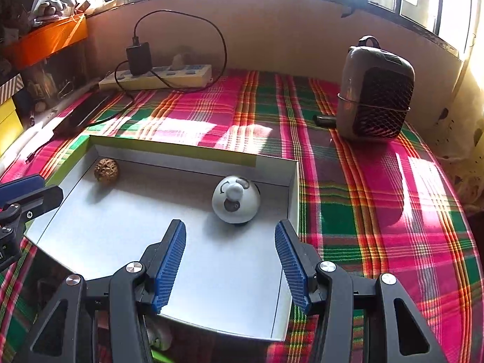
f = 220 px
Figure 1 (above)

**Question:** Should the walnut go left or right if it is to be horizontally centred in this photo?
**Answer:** Right

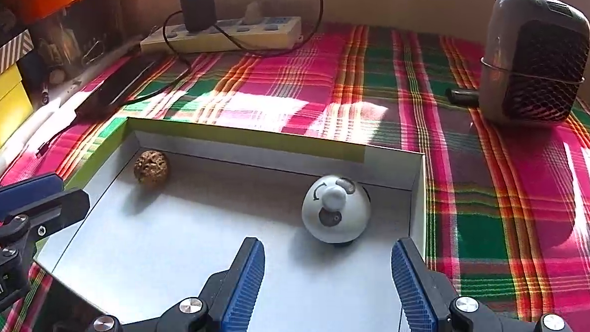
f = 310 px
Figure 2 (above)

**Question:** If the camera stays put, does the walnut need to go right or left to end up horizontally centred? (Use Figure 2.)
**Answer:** Right

